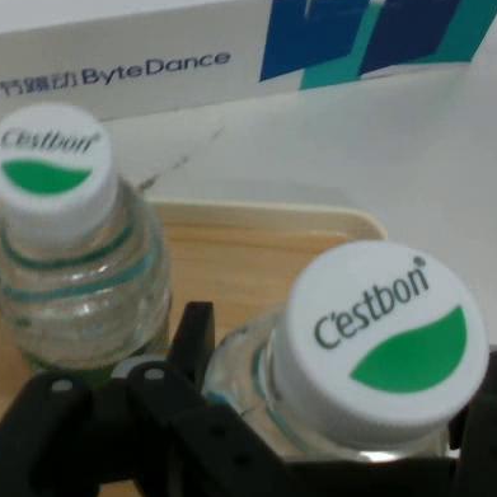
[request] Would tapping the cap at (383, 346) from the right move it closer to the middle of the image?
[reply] yes
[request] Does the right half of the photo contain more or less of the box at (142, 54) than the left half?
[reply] less
